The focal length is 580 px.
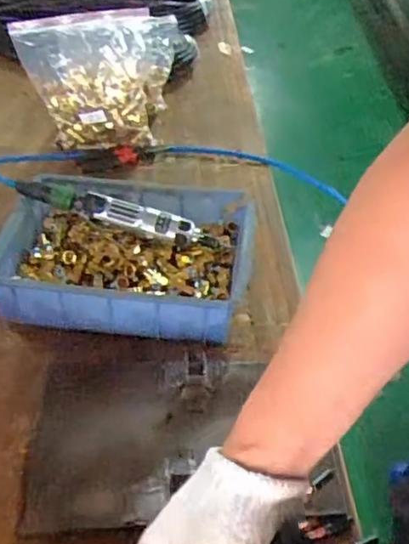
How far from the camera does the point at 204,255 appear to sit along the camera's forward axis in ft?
2.45

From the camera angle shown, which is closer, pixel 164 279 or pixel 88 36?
pixel 164 279

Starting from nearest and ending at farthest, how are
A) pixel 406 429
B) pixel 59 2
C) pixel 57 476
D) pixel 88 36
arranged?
pixel 406 429
pixel 57 476
pixel 88 36
pixel 59 2

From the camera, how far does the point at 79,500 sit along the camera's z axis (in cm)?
56.4

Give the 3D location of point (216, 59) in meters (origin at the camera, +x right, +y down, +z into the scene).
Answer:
(0.026, -0.474, 1.279)

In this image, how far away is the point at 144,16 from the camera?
2.805ft

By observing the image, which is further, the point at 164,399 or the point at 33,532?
the point at 164,399

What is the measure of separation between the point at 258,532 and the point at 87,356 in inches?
14.73

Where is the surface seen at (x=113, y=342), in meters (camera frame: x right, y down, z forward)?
(-0.107, 0.083, 0.691)

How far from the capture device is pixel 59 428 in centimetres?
61.6

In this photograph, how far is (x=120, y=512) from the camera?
54.9 cm

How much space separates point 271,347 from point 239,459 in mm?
375

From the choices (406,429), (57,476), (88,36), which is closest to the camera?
(406,429)

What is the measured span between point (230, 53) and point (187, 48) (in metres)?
0.18

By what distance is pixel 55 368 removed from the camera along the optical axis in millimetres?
656

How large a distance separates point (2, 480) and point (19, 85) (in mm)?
788

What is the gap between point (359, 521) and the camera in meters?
0.54

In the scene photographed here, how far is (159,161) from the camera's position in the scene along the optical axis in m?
0.96

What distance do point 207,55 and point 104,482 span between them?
38.99 inches

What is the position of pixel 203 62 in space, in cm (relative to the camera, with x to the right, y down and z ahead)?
(-0.2, -45.7, 125.0)

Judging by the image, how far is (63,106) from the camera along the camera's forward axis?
89.1cm

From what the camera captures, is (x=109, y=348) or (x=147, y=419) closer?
(x=147, y=419)

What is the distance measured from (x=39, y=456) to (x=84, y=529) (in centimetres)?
9.2
